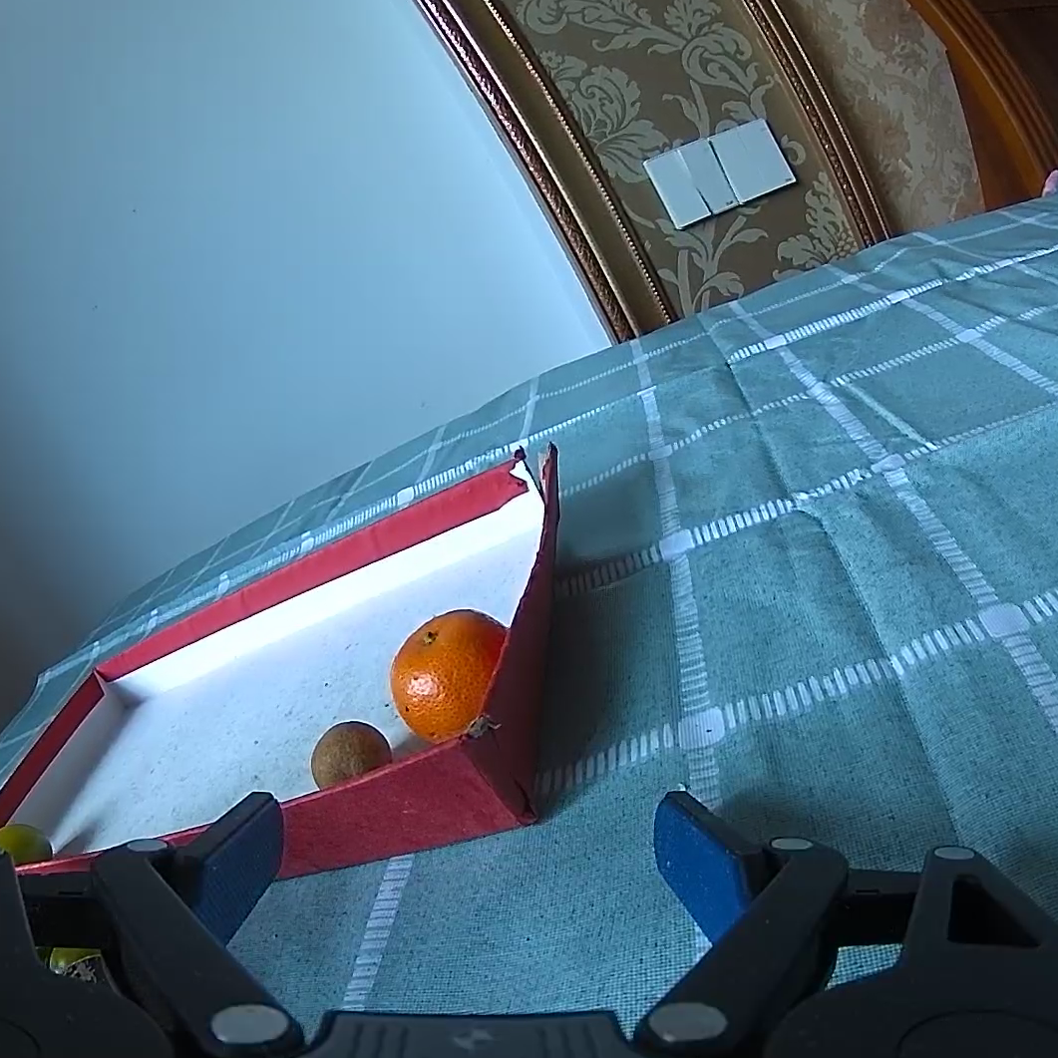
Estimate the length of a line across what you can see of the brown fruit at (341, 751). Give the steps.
Real size ≈ 2.6 cm
Endpoints: (311, 764), (383, 736)
Size in the image = √((383 - 311)² + (764 - 736)²) = 77 px
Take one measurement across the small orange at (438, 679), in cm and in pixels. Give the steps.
Real size ≈ 4.2 cm
Endpoints: (420, 736), (462, 609)
Size in the image = √((462 - 420)² + (736 - 609)²) = 134 px
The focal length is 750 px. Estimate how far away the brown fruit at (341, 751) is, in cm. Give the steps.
Distance from the camera = focal length · real size / size in the image = 750 · 2.6 / 77 = 25.3 cm
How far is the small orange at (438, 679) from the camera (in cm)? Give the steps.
Distance from the camera = focal length · real size / size in the image = 750 · 4.2 / 134 = 23.5 cm
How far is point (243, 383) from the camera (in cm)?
86.6
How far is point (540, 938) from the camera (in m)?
0.162
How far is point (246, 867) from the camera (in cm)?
11.4
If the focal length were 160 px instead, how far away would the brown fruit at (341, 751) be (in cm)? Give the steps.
Distance from the camera = focal length · real size / size in the image = 160 · 2.6 / 77 = 5.4 cm
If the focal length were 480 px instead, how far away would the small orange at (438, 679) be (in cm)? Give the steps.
Distance from the camera = focal length · real size / size in the image = 480 · 4.2 / 134 = 15.0 cm
